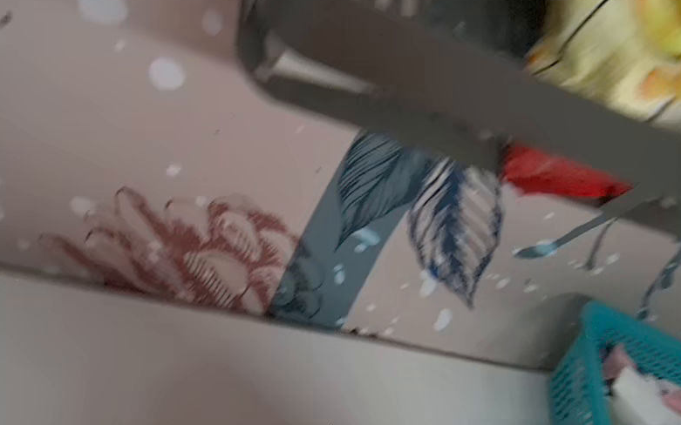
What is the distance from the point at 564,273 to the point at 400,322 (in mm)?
178

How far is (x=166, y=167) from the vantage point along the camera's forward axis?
468 millimetres

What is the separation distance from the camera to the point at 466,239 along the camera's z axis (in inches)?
22.08

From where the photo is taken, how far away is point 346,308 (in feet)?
1.978

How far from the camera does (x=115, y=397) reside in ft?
1.518

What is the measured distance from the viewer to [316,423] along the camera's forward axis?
0.529 meters

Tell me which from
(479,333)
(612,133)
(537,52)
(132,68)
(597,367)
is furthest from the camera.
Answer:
(479,333)

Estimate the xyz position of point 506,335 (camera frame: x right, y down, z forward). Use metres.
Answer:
(0.192, 0.137, 0.671)

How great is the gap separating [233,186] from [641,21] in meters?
0.319

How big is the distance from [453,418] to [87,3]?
48.4cm

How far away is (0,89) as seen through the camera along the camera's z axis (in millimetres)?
410

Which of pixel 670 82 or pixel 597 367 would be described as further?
pixel 597 367

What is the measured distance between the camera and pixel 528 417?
25.70 inches

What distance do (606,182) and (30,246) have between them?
451mm

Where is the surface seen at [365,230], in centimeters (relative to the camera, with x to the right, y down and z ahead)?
(2.3, 1.8, 53.8)

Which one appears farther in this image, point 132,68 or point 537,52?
point 132,68

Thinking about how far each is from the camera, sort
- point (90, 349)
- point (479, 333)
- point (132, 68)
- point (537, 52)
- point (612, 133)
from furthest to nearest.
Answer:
1. point (479, 333)
2. point (90, 349)
3. point (132, 68)
4. point (537, 52)
5. point (612, 133)

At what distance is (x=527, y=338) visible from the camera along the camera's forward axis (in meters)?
0.680

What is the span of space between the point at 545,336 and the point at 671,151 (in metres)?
0.470

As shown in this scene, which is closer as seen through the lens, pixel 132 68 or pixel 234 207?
pixel 132 68

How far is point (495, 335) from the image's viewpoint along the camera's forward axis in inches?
26.30

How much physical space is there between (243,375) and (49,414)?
0.164m

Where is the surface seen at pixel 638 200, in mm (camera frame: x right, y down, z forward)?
(139, -3, 278)
